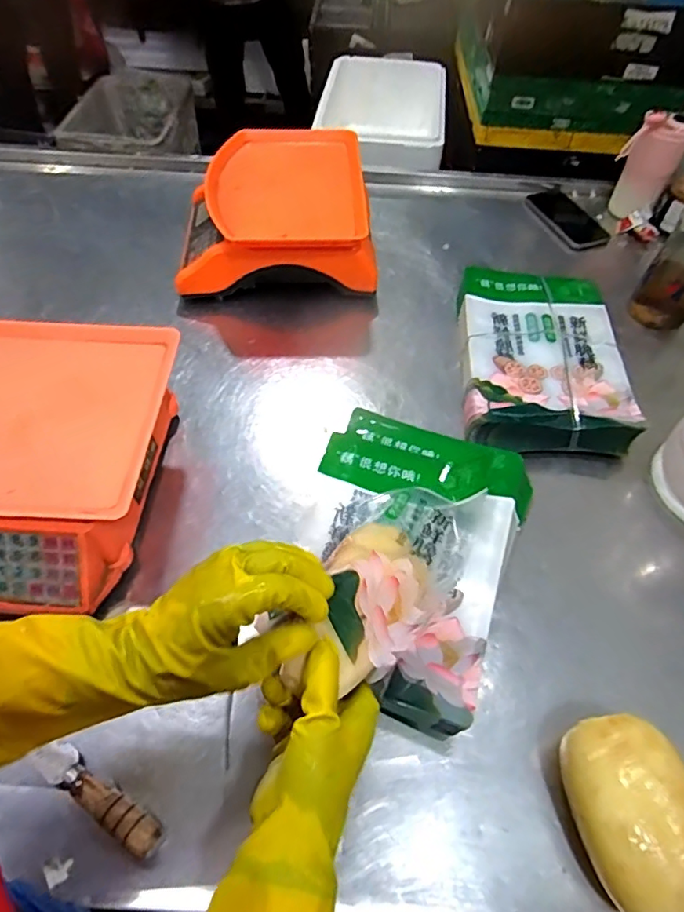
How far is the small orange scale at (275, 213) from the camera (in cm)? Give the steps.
Edge pixels: (174, 280), (377, 280)
Actual size ≈ 31.5 cm
Apparent size = 377 − 174 = 203 px
Focal length ≈ 540 px
Distance from the camera = focal length × actual size / apparent size = 540 × 31.5 / 203 = 83.8 cm
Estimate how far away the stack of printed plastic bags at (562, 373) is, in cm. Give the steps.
Edge pixels: (550, 277), (550, 453)
Actual size ≈ 24.0 cm
Apparent size = 453 − 277 = 176 px
Distance from the camera = focal length × actual size / apparent size = 540 × 24.0 / 176 = 73.6 cm
